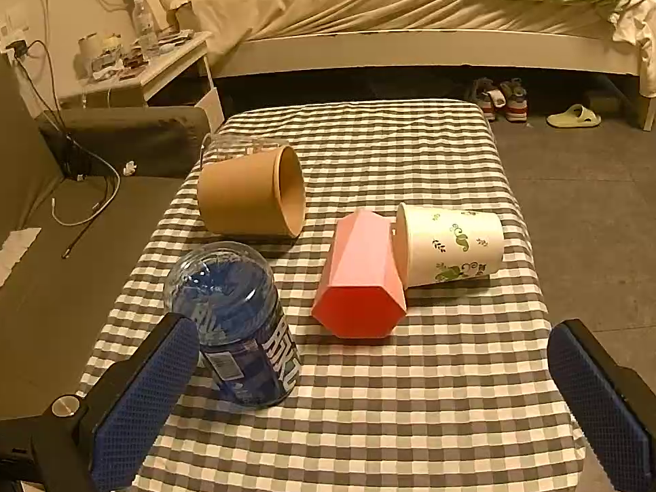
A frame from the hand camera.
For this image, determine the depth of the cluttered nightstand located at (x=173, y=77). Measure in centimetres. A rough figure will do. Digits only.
121
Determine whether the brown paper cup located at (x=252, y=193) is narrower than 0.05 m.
Nope
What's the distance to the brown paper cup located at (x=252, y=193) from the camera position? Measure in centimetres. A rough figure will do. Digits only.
36
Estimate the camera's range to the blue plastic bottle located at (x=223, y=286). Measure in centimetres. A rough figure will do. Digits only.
24
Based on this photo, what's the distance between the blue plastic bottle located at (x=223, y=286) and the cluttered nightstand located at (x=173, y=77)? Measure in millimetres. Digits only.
1210
